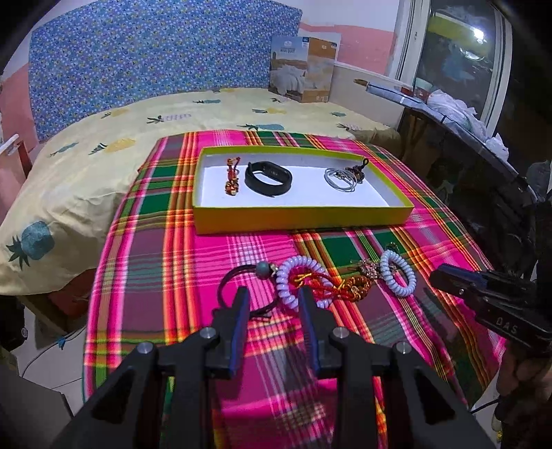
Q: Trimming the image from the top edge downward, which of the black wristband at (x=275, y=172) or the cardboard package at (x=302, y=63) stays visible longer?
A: the black wristband
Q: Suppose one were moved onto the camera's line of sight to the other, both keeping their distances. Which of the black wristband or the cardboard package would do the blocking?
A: the black wristband
